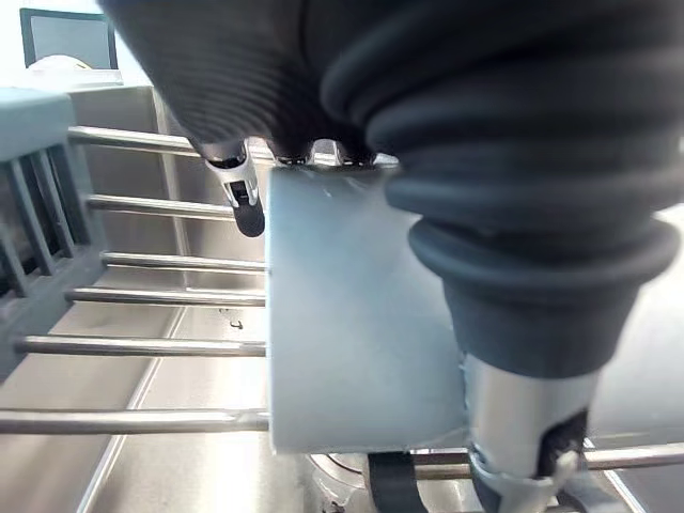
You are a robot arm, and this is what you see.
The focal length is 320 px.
Question: Tell which is farther away: the cup seen at <354, 343> or the surface at <613, 271>.
A. the surface at <613, 271> B. the cup seen at <354, 343>
Answer: B. the cup seen at <354, 343>

Question: Tell me the distance from the viewpoint to the surface at <429, 340>.
A. 8.0 cm B. 34.6 cm C. 16.6 cm D. 71.9 cm
Answer: A. 8.0 cm

Question: What's the distance to the surface at <654, 410> from the camera position?
A. 8.3 cm B. 14.2 cm C. 24.1 cm
Answer: A. 8.3 cm

Question: is the camera less than 15 cm away from the surface at <652, 329>
A. Yes B. No
Answer: A. Yes

Question: If I'm looking through this camera, how far away is the surface at <406, 321>?
A. 7.9 cm B. 3.6 cm
Answer: A. 7.9 cm

